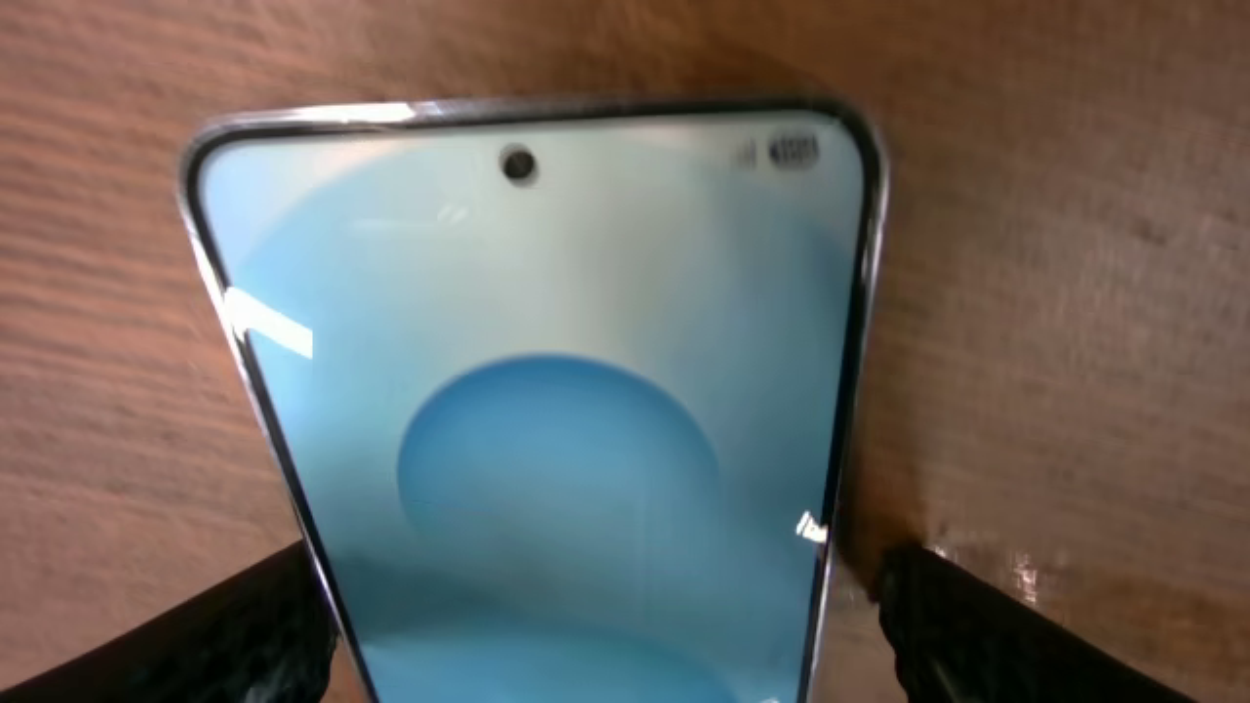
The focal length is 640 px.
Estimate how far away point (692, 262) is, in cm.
6.6
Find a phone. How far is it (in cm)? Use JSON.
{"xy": [540, 289], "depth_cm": 6.7}
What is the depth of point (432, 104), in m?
0.066
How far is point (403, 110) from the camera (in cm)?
6.6
